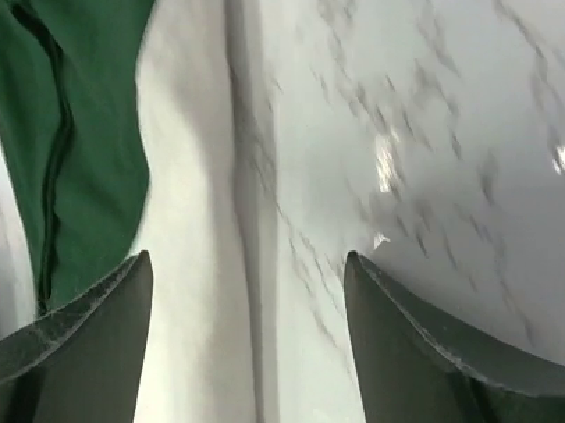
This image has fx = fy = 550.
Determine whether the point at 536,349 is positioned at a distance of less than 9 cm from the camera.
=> Nope.
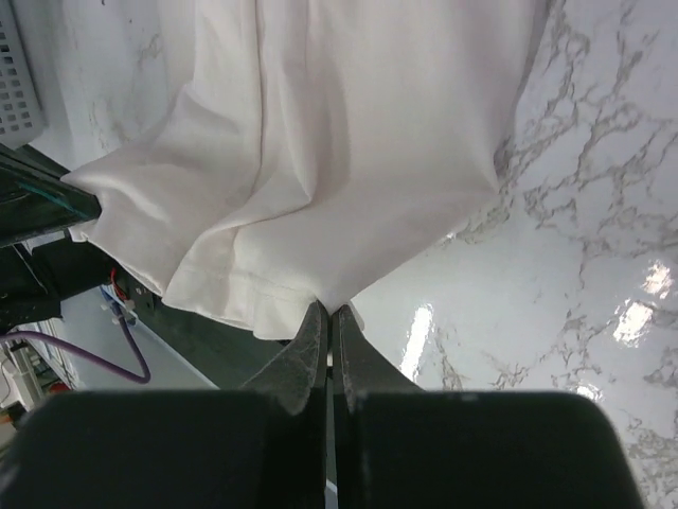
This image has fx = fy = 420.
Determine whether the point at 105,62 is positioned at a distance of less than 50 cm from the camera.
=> Yep.
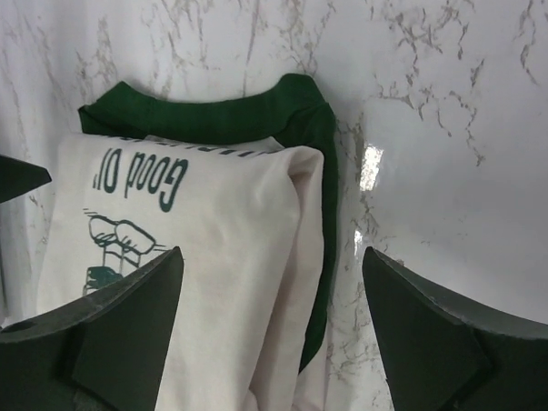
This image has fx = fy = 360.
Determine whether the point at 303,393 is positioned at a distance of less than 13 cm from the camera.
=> Nope.
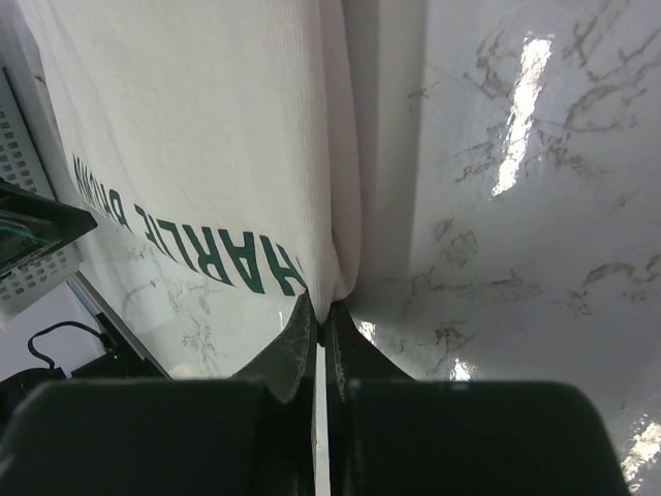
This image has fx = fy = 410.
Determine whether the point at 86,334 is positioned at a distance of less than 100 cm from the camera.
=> Yep.
